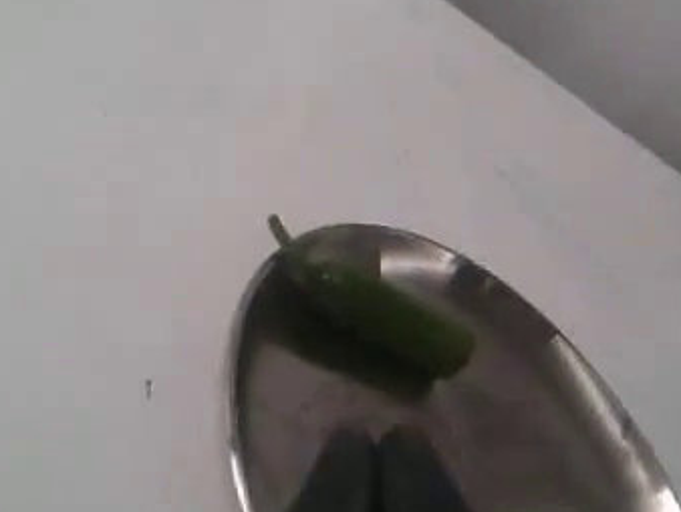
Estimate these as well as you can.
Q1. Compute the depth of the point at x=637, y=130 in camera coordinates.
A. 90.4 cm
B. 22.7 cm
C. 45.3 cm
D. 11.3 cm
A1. A

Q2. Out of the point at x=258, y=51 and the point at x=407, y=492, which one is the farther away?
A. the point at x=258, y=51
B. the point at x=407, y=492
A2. A

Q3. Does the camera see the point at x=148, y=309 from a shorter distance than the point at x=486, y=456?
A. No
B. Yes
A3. B

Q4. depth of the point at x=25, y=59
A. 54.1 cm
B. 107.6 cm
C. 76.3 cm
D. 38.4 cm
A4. D

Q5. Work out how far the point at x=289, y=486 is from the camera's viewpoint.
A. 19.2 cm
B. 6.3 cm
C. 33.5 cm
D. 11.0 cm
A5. C

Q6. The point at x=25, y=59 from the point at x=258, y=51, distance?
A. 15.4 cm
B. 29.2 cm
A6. A

